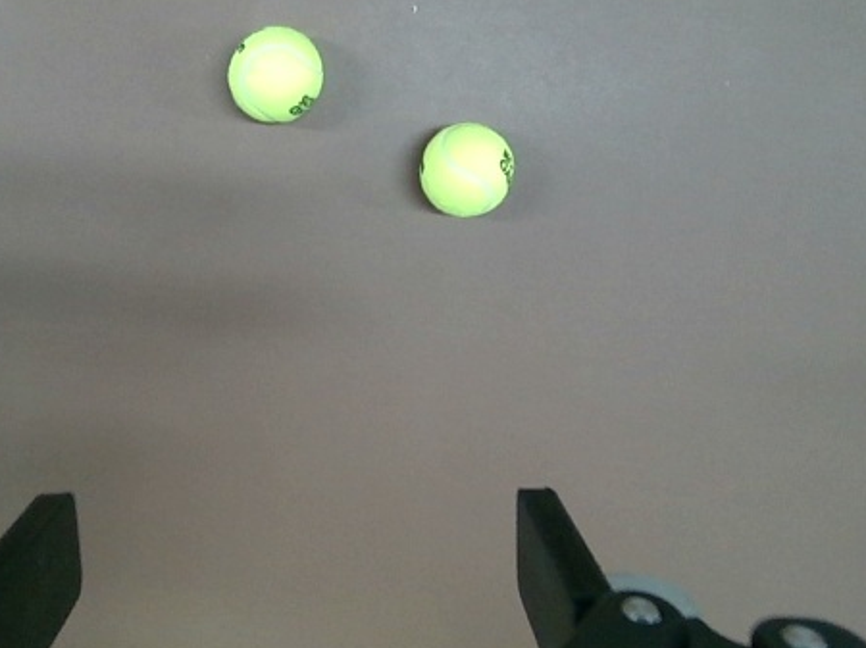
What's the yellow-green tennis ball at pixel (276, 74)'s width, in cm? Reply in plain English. 6.5 centimetres wide.
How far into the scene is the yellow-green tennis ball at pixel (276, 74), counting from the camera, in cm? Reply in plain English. The depth is 50.8 centimetres.
